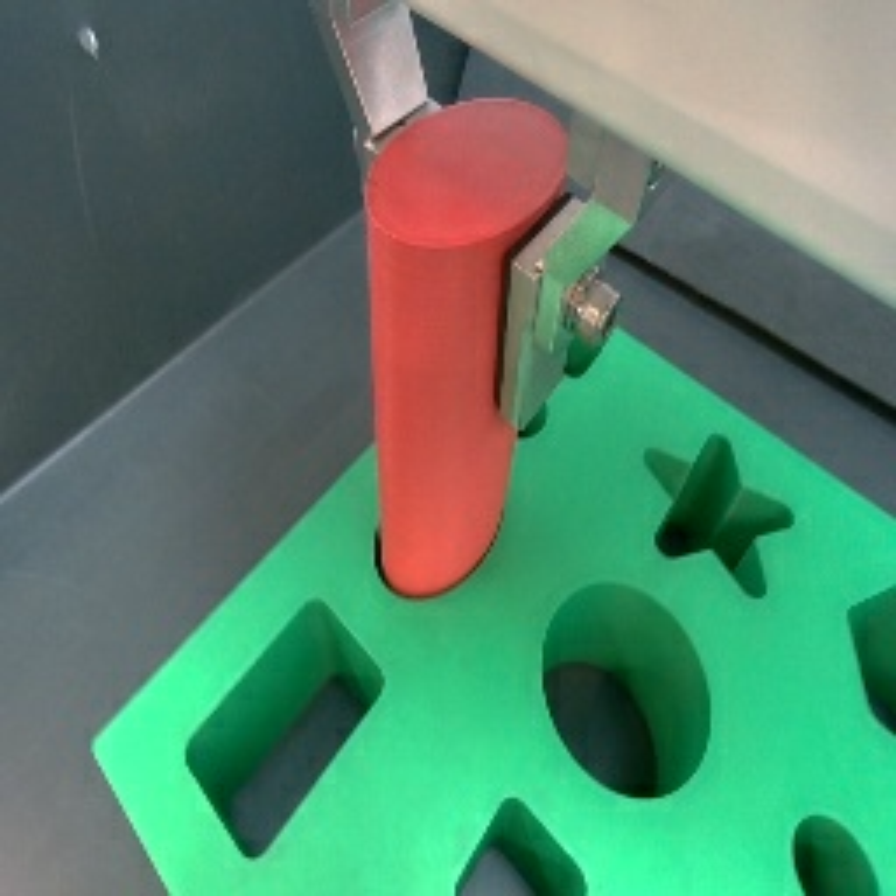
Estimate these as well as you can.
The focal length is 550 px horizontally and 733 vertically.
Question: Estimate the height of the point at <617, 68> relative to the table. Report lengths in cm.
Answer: 18.0 cm

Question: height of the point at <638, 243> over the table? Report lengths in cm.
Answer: 0.0 cm

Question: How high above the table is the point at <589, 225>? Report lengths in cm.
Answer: 15.4 cm

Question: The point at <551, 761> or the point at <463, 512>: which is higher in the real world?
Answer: the point at <463, 512>

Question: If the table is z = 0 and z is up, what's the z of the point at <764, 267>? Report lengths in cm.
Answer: 1.9 cm

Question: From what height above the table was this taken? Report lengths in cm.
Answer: 21.2 cm

